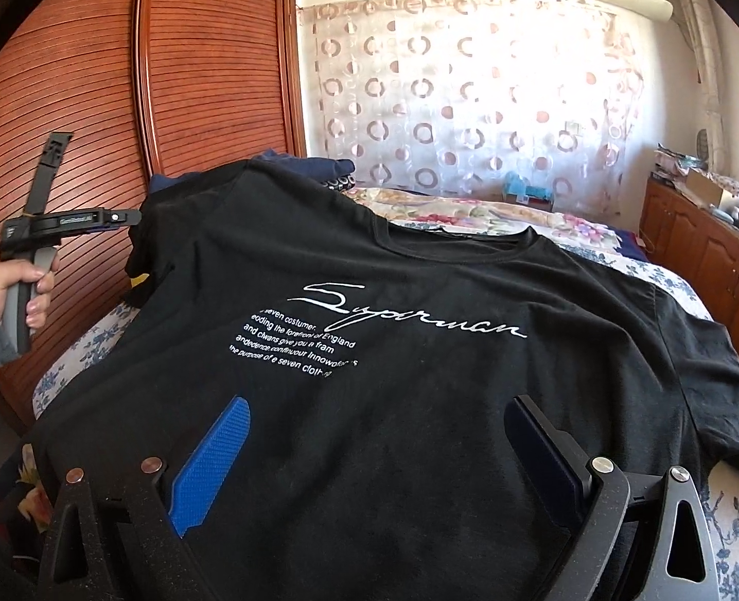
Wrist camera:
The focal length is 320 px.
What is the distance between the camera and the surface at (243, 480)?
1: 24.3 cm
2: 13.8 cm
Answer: 2
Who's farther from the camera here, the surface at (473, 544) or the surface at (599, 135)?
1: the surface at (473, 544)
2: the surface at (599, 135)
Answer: 2
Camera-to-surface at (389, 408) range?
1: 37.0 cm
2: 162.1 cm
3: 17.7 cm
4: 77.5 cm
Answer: 3
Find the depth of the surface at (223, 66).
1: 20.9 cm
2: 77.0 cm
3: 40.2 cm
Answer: 2
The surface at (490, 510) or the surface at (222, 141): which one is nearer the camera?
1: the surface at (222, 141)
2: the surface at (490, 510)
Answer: 2
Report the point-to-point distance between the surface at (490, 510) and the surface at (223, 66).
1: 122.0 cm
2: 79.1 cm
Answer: 1
